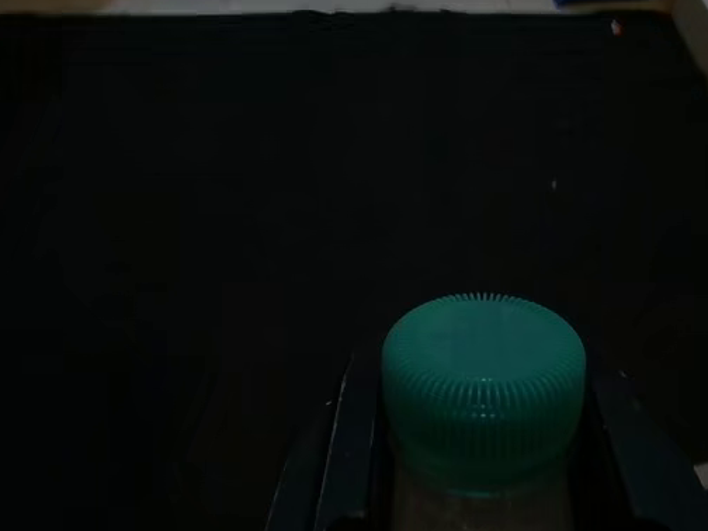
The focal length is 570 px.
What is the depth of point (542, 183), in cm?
78.5
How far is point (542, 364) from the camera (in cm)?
7.1
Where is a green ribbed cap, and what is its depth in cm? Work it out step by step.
Pixel: (482, 370)
Edge pixels: (384, 393), (583, 393)
Size in pixels = 583 − 384 = 199 px
Physical size ≈ 2.6 cm
Depth = focal length × physical size ÷ size in pixels = 570 × 2.6 ÷ 199 = 7.4 cm
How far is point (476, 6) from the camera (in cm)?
97.1
